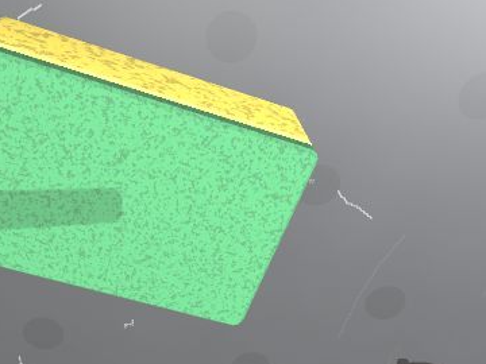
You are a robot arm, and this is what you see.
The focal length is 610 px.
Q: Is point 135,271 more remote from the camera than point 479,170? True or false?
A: False.
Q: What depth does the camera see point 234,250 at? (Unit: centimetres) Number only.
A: 16.8
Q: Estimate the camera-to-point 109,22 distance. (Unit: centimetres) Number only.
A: 17.4
